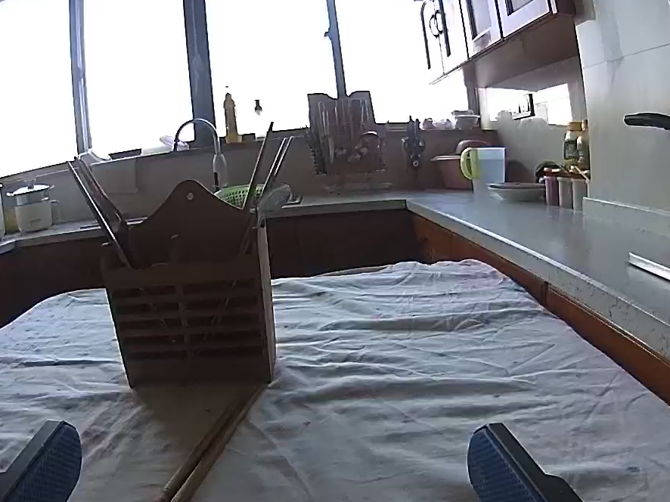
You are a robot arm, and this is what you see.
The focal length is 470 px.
Q1. Quick check: width of the slatted wooden utensil holder? Give it in cm.
A1. 15.0

Q2. The slatted wooden utensil holder is how far from the camera? Give it in cm.
A2. 40.6

